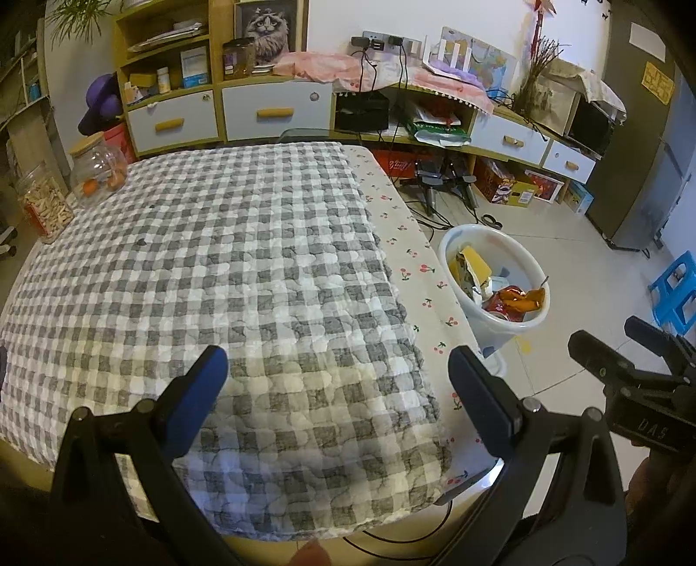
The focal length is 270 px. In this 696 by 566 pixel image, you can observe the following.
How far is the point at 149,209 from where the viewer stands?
13.35 inches

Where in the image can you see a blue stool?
[674, 292]

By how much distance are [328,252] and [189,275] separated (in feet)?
0.532

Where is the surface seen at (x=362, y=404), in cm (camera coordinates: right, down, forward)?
(2.1, 10.4, 19.4)

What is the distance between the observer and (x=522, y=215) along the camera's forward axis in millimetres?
992

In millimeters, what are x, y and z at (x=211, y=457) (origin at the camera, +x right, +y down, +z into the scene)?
(-95, 140, 151)

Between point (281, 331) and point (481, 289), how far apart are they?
29.3 cm

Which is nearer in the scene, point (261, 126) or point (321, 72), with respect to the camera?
point (321, 72)

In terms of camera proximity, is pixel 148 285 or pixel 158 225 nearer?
pixel 148 285

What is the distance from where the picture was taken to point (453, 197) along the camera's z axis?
1008 mm

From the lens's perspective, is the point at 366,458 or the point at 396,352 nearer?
the point at 366,458

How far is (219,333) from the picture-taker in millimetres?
228

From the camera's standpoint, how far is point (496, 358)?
425 mm

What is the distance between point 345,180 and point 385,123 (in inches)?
23.80

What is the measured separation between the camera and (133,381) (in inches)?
7.12

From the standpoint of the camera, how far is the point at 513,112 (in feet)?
2.657

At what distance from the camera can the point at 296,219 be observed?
1.120ft

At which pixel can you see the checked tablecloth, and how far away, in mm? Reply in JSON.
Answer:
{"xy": [218, 270], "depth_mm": 277}

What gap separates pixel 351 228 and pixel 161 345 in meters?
0.257
